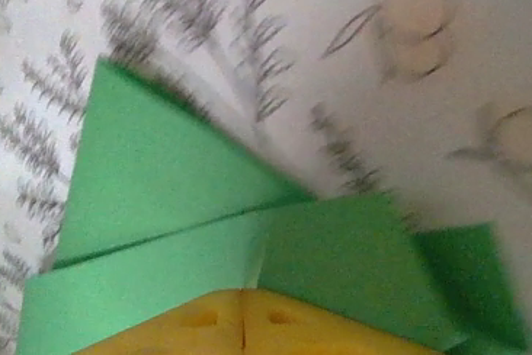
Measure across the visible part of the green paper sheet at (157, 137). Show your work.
True size ≈ 2.7 cm
Opposite edges: (142, 80), (182, 229)
Size in pixels = √((182 - 142)² + (229 - 80)²) = 154 px
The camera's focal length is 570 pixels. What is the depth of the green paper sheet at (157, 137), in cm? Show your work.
Depth = focal length × true size / size in pixels = 570 × 2.7 / 154 = 10.0 cm
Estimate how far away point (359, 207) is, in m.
0.078
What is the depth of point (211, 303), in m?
0.083
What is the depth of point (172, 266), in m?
0.101
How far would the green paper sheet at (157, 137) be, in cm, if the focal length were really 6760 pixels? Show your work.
Depth = focal length × true size / size in pixels = 6760 × 2.7 / 154 = 118.5 cm
